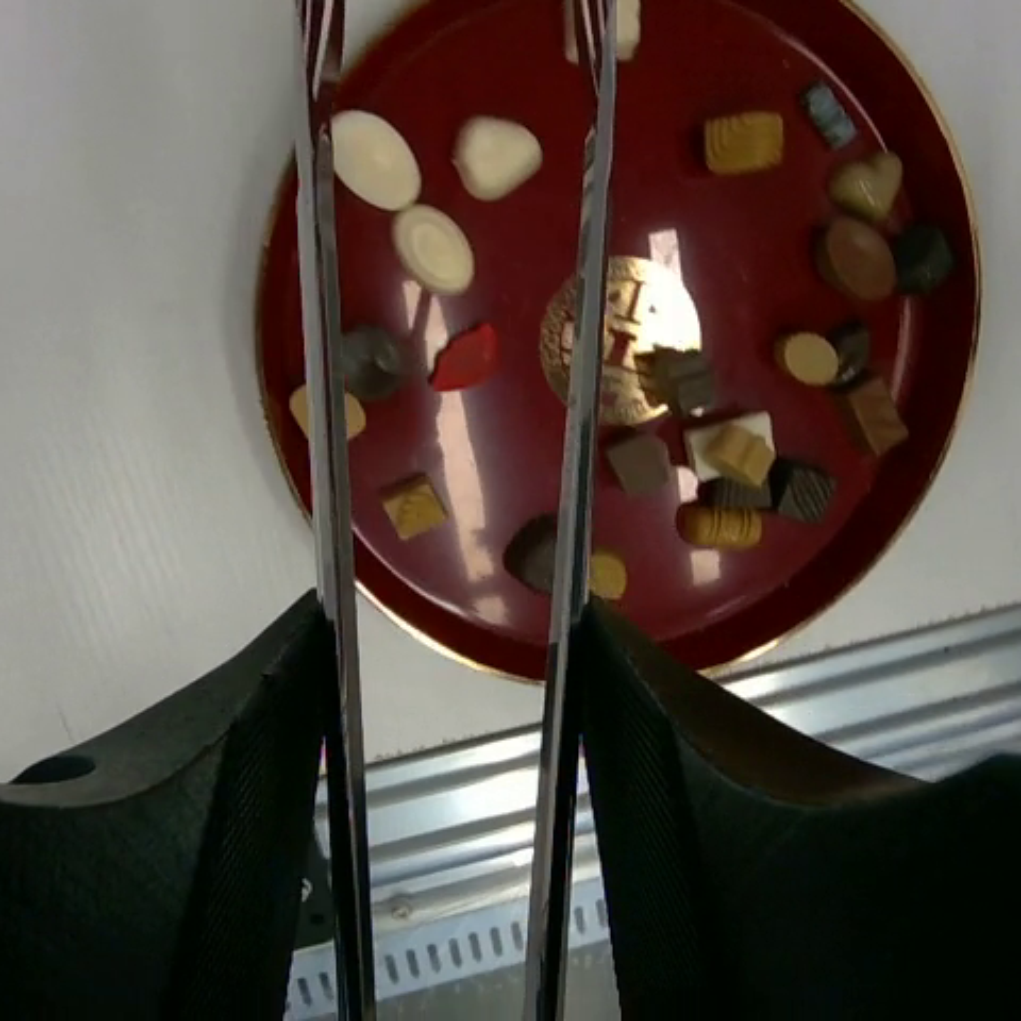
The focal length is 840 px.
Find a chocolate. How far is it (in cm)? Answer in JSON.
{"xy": [924, 256], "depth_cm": 34.4}
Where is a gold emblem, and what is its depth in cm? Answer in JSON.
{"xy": [649, 307], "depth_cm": 35.6}
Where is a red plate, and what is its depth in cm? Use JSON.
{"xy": [730, 239], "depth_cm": 35.4}
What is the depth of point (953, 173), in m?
0.338
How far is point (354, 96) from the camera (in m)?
0.311
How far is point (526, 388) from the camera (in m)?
0.358
